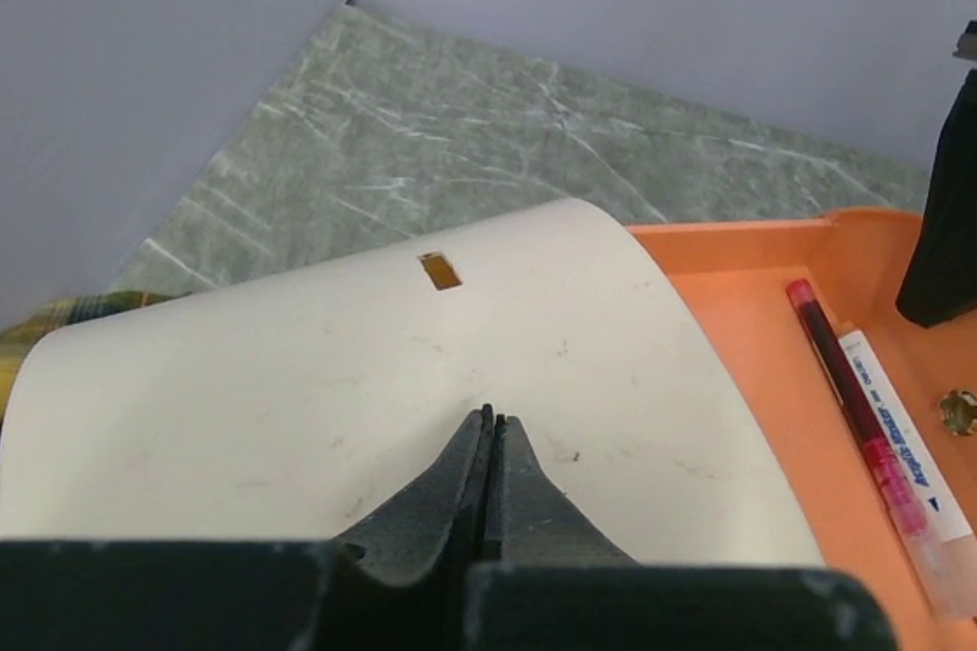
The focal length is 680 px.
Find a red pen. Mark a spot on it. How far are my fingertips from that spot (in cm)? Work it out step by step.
Where the fingertips would meet: at (496, 430), depth ≈ 14.9 cm
Red pen: at (927, 554), depth ≈ 23.5 cm
Ahead = object depth - fingertip depth = 23.5 - 14.9 = 8.6 cm
Right of the fingertips ≈ 14.7 cm
Down from the fingertips ≈ 5.4 cm
Straight-line distance = √(ahead² + right² + down²) = √(8.6² + 14.7² + 5.4²) = 17.9 cm
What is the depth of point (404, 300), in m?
0.171
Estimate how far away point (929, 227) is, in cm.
22.9
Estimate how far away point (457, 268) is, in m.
0.178
